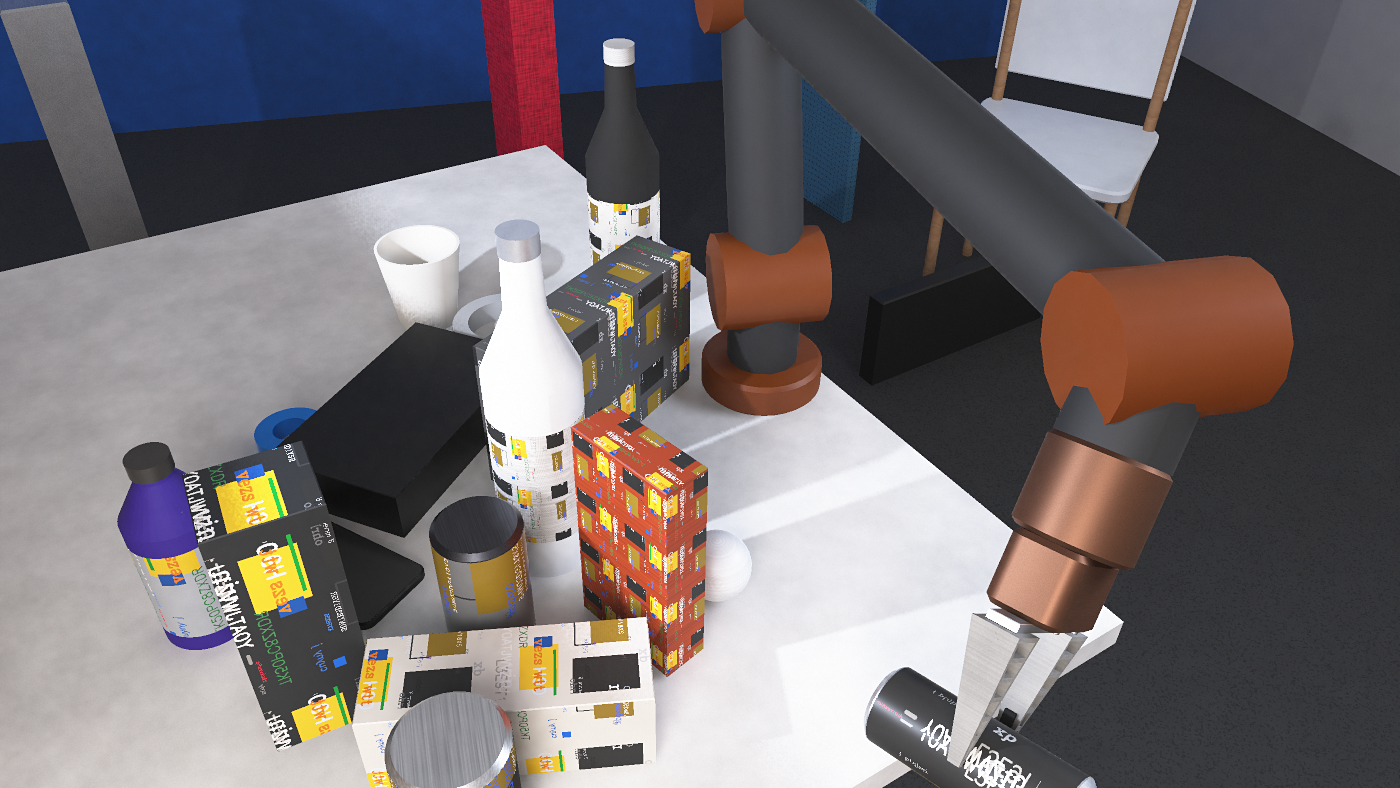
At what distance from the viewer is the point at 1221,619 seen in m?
1.937

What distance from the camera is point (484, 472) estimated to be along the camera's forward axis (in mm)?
966

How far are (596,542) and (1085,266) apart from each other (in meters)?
0.388

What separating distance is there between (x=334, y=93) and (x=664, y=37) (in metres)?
1.197

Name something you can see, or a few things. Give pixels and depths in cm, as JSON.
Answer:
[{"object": "bottle", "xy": [533, 405], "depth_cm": 75.6}]

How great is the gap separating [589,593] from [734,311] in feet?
0.982

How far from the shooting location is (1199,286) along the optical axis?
58.0 centimetres

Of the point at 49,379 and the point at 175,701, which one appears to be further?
the point at 49,379

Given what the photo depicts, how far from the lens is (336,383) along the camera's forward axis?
3.510ft

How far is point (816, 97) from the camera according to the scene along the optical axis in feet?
9.990

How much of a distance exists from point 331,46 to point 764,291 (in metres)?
3.132

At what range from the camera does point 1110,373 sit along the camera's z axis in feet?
1.903

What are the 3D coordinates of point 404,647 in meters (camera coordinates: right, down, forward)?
(-0.201, 0.173, 0.715)

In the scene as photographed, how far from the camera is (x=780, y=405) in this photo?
40.50 inches

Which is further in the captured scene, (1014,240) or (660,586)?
(660,586)

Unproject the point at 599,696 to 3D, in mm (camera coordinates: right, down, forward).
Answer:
(-66, 198, 686)

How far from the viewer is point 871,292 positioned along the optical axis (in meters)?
2.827

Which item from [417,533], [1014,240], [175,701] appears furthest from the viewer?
[417,533]
